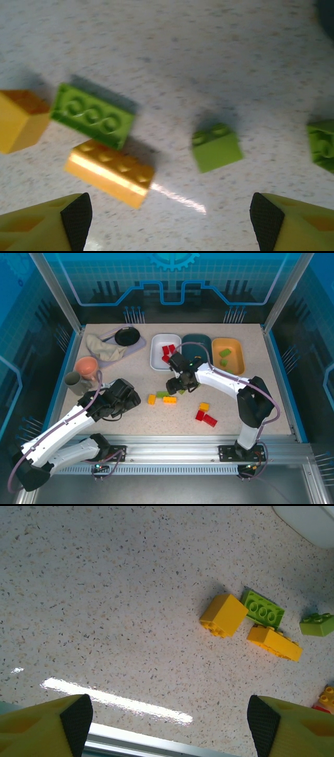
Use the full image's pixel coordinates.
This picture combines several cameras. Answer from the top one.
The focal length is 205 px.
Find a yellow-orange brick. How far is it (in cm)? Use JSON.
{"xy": [109, 172], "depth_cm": 14.6}
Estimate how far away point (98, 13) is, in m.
0.158
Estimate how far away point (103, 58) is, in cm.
16.4
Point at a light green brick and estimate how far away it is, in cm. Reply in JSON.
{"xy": [94, 115], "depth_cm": 16.3}
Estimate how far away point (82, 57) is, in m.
0.165
